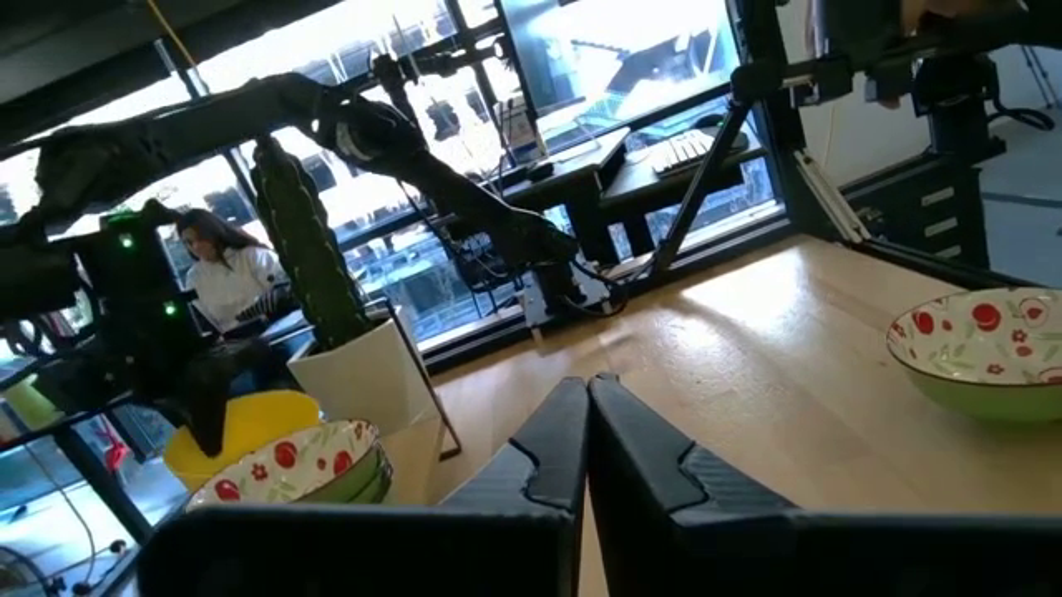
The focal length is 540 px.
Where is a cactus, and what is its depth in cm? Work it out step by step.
Position in the image: (289, 206)
Edges: (277, 252), (331, 229)
Size in the image = sqrt((331 - 277)^2 + (252 - 229)^2) = 59 px
Physical size ≈ 6.0 cm
Depth = focal length * physical size / size in the image = 540 * 6.0 / 59 = 54.9 cm
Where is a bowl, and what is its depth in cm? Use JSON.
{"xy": [974, 342], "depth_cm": 37.7}
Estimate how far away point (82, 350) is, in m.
0.407
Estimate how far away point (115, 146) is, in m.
0.420
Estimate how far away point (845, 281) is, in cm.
58.8
